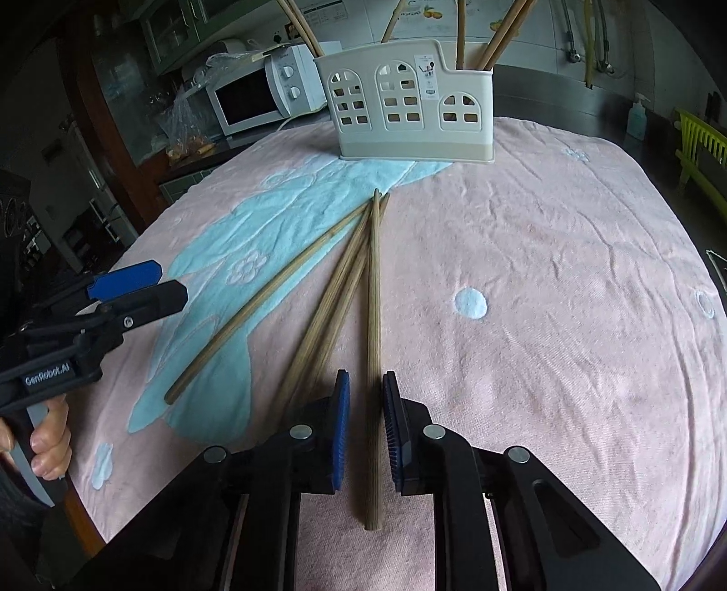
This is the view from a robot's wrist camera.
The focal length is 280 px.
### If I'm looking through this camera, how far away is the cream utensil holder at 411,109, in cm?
around 24.1cm

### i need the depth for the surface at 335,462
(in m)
around 0.071m

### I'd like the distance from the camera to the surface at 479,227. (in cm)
around 19.0cm

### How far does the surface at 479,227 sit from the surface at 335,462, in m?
around 0.185m

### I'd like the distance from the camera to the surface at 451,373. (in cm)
around 12.8cm

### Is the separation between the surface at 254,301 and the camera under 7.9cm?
no

